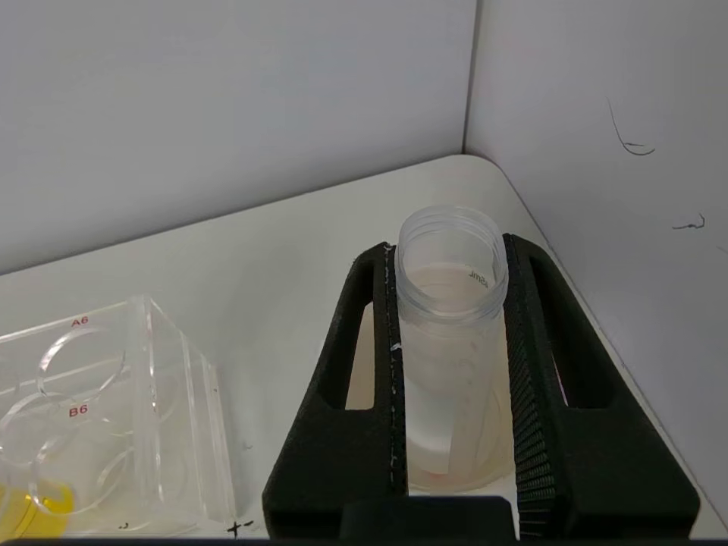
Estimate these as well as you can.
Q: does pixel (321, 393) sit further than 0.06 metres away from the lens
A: Yep.
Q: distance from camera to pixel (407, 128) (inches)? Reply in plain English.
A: Pixel (407, 128) is at a depth of 12.8 inches.
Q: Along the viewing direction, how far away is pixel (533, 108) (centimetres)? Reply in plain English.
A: Pixel (533, 108) sits 25.1 centimetres from the camera.
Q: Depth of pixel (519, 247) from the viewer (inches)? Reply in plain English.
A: Pixel (519, 247) lies at roughly 6.0 inches from the camera.
